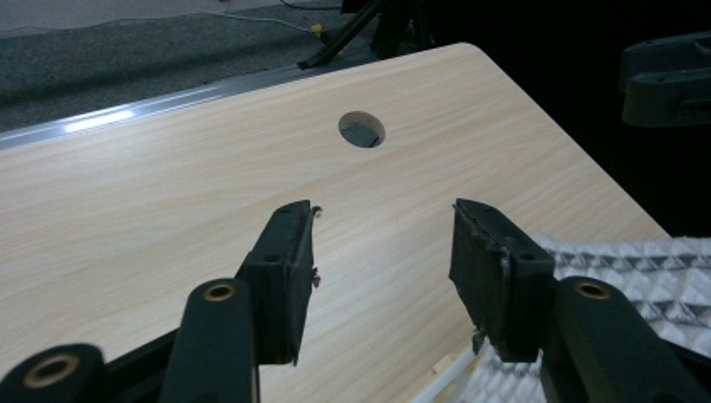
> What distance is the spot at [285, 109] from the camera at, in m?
0.363 meters.
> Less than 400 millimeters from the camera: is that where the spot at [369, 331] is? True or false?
True.
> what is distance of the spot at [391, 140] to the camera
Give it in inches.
14.8 inches.
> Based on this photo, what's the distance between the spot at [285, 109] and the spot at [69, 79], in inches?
43.1 inches.
